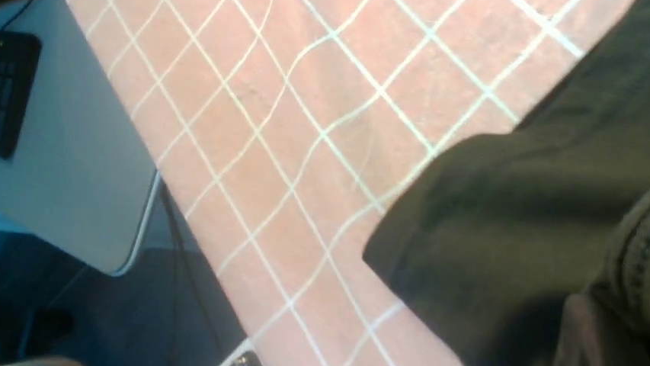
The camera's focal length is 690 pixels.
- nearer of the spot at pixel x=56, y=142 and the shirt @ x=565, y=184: shirt @ x=565, y=184
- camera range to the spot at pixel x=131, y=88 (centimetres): 50
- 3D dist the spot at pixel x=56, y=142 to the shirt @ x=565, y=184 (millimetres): 633
